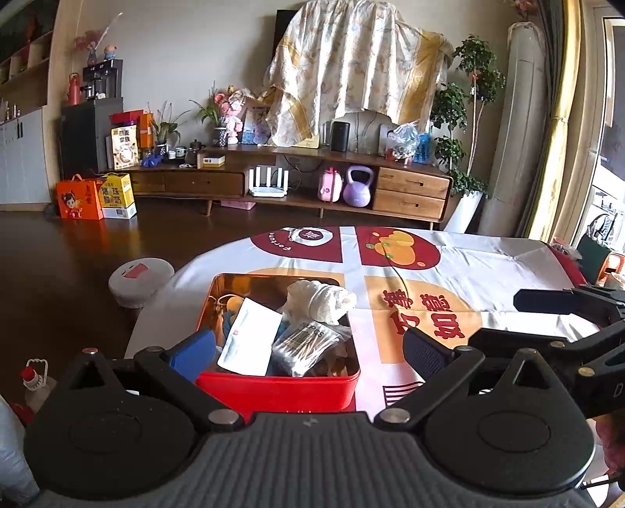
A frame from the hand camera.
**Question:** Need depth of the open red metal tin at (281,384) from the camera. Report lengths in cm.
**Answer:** The depth is 26.4 centimeters.

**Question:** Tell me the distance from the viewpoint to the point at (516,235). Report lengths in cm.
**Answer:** Close to 171.2 centimeters.

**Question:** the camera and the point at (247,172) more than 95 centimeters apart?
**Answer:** Yes

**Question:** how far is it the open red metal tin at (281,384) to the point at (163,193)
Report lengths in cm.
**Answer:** Around 192.7 centimeters.

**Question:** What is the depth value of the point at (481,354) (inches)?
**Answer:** 3.4 inches.

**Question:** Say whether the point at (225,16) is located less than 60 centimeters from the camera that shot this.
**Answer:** No

